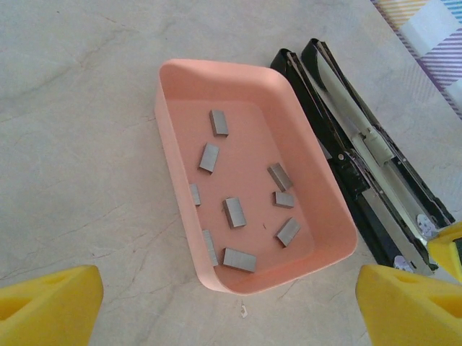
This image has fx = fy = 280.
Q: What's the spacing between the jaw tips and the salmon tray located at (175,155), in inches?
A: 4.6 inches
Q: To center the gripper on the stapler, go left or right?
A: Right
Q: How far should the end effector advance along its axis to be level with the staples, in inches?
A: 4.9 inches
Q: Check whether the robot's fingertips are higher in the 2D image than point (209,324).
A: Yes
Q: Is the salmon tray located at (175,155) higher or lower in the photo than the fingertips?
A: Higher
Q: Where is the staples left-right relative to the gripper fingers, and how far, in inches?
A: Right 0.2 inches
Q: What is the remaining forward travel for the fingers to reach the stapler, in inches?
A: 9.8 inches
